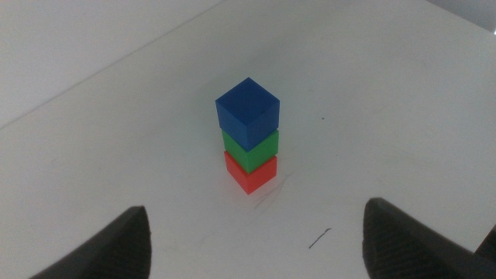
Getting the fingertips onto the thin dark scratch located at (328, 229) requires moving 9.9 centimetres to the right, 20.3 centimetres down and 27.5 centimetres forward.
